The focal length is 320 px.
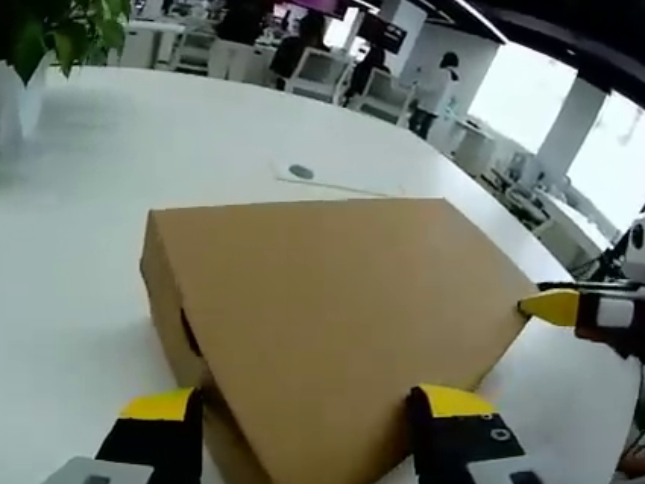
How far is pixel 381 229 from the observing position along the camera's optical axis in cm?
19.9

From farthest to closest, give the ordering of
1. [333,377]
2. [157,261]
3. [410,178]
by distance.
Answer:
[410,178]
[157,261]
[333,377]

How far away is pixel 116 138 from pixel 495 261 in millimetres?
485

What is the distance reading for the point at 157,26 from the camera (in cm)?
209.1

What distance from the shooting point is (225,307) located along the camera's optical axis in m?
0.117

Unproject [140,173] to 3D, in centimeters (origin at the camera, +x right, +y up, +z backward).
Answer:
(-21.2, 8.2, -32.6)

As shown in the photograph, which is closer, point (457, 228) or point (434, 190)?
point (457, 228)

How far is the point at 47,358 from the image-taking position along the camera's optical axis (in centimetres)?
13.7

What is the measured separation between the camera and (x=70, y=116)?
0.380 meters

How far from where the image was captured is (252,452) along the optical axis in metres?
0.084

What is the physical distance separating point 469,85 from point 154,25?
5.133 m

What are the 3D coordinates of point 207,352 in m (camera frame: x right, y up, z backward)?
(-0.040, -0.038, -0.101)

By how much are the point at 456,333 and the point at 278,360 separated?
9.9 centimetres

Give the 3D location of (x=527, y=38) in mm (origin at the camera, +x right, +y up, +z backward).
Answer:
(3553, 3507, -3827)

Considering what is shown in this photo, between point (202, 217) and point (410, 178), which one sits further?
point (410, 178)

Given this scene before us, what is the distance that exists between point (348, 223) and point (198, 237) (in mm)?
88

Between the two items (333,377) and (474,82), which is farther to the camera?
(474,82)

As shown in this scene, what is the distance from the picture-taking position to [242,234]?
0.491 feet

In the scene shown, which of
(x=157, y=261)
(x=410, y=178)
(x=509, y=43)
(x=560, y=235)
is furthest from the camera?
(x=509, y=43)

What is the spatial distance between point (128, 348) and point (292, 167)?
0.366 m

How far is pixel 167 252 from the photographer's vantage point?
126 millimetres

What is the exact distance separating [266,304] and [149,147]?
0.370m

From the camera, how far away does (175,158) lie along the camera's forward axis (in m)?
0.383
